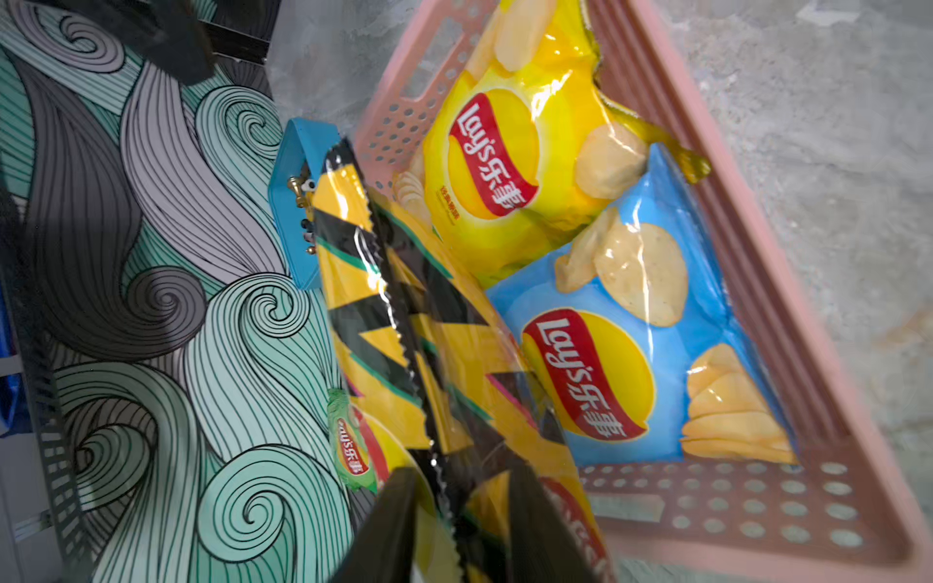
> Along the direction of approach, how far does the shallow pink perforated plastic basket @ column 827, row 519 lie ahead of the tips in meters?
0.023
> Which direction and how far sideways to align the fingertips with the shallow pink perforated plastic basket @ column 827, row 519 in meters?
0.160 right
